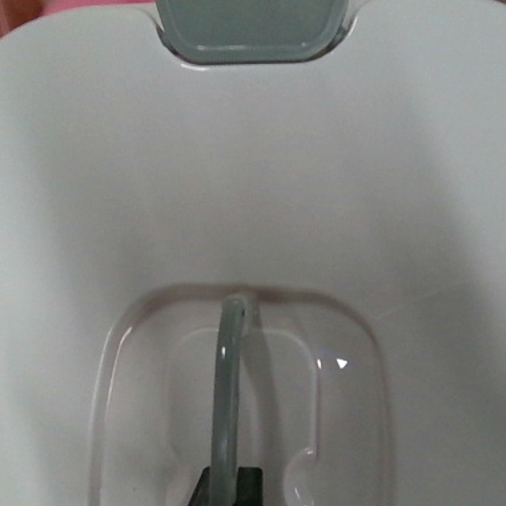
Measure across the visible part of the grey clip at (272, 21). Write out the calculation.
Real size ≈ 5.7 cm
Endpoints: (161, 21), (341, 21)
Size in pixels = 341 − 161 = 180 px
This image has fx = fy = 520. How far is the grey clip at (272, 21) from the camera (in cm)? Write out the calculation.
Depth = focal length × real size ÷ size in pixels = 520 × 5.7 ÷ 180 = 16.5 cm
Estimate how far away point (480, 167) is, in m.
0.160
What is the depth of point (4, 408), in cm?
16.8
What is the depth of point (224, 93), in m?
0.165
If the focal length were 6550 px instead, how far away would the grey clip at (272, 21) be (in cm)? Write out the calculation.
Depth = focal length × real size ÷ size in pixels = 6550 × 5.7 ÷ 180 = 207.4 cm
